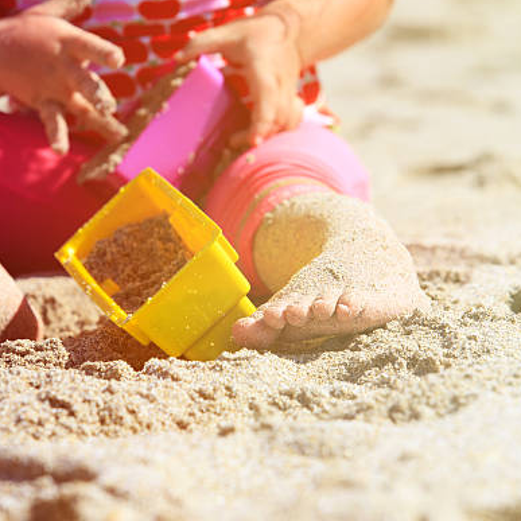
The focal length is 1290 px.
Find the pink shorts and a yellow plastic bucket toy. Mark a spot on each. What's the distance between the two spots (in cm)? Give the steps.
Pink shorts: pixel (49, 189), depth ≈ 69.8 cm
Yellow plastic bucket toy: pixel (187, 291), depth ≈ 55.5 cm
Gap in the image plane ≈ 9.0 cm
Depth gap = 69.8 − 55.5 = 14.3 cm
Distance = √(gap in the image plane² + depth gap²) = √(9.0² + 14.3²) = 16.9 cm
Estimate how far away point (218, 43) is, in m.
0.670
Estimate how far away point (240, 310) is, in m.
0.573
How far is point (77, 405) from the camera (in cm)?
50.0
